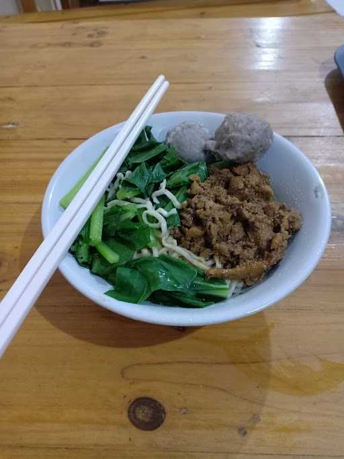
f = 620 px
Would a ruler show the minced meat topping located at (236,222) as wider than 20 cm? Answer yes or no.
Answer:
No.
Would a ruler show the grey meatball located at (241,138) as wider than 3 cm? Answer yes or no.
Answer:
Yes.
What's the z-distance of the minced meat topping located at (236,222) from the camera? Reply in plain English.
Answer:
About 39.9 cm.
